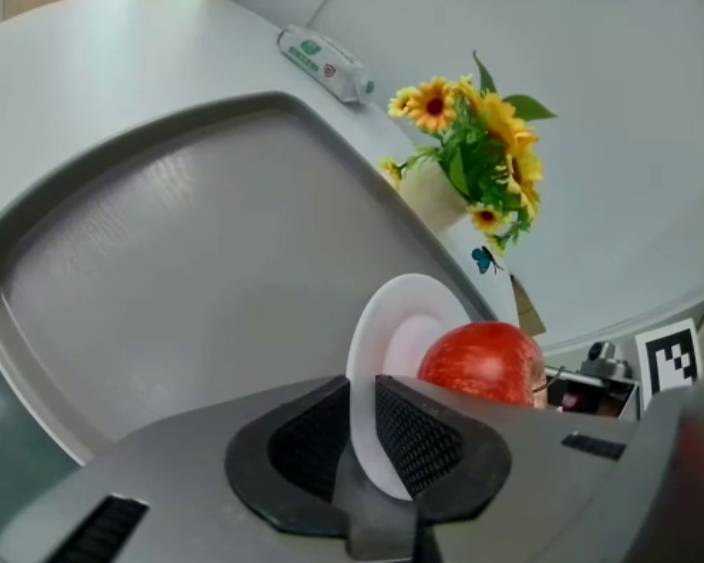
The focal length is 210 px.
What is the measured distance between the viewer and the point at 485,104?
12.7 centimetres

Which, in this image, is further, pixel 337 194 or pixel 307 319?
pixel 337 194

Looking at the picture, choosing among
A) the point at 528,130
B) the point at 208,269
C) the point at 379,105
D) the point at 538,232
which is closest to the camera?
the point at 208,269

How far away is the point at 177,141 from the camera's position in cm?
10.0

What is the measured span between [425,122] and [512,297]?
54.1cm

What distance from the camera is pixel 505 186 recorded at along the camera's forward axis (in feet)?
0.489

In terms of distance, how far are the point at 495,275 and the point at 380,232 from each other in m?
0.395

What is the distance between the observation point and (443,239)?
0.310 metres

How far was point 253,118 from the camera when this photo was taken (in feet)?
0.475

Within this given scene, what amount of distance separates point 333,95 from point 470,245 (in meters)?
0.364

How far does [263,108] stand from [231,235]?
0.436 feet

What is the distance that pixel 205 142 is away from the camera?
11.4 centimetres

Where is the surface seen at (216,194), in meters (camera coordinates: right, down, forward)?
(-0.082, -0.053, 0.112)

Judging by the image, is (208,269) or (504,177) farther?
(504,177)

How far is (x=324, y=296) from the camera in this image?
13.8cm

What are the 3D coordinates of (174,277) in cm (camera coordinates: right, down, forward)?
(-8.6, -0.1, 8.7)

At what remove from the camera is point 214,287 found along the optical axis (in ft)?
0.321

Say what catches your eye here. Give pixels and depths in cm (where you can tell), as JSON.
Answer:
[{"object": "plate", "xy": [398, 326], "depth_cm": 13.4}, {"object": "apple", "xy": [482, 361]}]
